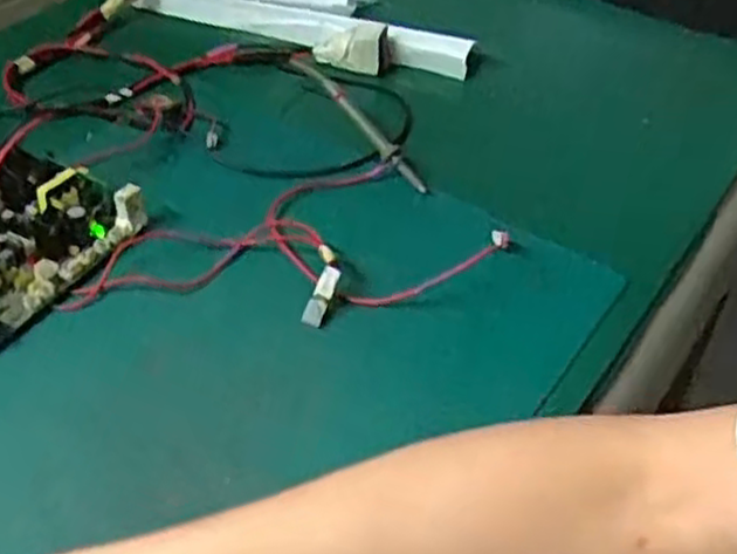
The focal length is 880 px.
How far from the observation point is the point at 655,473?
0.31 m

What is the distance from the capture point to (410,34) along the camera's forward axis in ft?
2.25

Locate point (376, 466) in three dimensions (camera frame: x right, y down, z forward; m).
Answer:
(0.003, 0.070, 0.330)

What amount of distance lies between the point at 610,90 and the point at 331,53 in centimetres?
28.9

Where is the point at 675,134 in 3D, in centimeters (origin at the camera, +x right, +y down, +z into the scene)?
(30.2, -14.1, 86.7)

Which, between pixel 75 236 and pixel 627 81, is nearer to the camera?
pixel 75 236

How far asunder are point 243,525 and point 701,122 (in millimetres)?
684

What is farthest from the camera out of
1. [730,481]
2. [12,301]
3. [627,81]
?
[627,81]

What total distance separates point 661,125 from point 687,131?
3.1cm

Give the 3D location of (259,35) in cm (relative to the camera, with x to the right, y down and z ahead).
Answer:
(-9.3, -20.5, 73.5)

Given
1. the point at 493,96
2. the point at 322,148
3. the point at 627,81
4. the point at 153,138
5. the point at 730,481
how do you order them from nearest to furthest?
the point at 730,481 → the point at 153,138 → the point at 322,148 → the point at 493,96 → the point at 627,81

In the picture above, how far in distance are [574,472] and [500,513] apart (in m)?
0.03

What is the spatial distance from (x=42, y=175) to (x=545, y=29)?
0.49 metres

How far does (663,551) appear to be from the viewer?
31.5 centimetres

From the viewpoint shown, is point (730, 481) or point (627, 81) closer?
point (730, 481)

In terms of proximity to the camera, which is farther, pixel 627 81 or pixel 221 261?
pixel 627 81

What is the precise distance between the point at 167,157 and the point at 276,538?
0.34m

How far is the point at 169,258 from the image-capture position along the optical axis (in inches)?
19.88

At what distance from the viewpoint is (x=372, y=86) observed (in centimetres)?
67.6

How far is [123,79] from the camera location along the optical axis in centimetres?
68.0

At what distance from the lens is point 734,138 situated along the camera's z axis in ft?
2.85

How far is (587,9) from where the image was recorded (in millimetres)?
764

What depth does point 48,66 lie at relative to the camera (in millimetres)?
675
